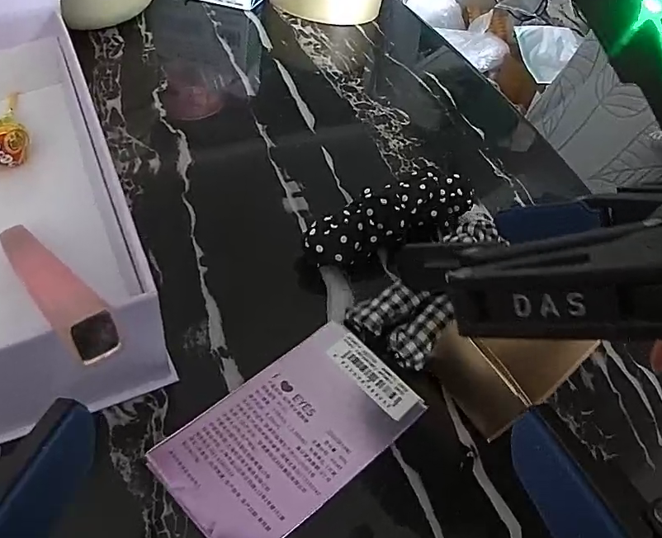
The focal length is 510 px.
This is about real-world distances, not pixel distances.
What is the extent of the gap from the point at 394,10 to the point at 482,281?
38.8 cm

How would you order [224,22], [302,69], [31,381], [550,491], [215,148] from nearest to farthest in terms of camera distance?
[550,491]
[31,381]
[215,148]
[302,69]
[224,22]

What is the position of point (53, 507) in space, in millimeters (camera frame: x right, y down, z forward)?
(-52, 46, 77)

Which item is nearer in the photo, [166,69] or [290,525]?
[290,525]

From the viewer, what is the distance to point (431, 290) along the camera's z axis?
19.5 cm

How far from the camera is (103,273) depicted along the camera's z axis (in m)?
0.20

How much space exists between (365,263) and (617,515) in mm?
179

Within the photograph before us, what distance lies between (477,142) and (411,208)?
0.12 meters

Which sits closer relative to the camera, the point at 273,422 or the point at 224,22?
the point at 273,422

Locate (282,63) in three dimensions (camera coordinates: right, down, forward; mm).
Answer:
(-33, -144, 334)

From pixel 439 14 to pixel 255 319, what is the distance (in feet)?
6.39

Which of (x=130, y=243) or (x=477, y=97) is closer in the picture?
(x=130, y=243)

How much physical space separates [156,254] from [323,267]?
77mm

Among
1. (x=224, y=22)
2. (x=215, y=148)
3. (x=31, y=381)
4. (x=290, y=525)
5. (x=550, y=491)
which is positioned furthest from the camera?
(x=224, y=22)

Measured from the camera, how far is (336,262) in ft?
0.72

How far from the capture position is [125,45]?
0.32 metres

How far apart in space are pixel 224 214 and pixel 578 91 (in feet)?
1.34

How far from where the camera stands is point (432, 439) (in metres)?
0.19

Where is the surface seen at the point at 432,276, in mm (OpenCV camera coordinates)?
(38, 3, 188)

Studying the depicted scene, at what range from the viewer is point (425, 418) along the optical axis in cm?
19.5

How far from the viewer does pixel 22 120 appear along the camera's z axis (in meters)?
0.25

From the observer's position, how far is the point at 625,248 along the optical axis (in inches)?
4.55

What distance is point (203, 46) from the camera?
333 millimetres
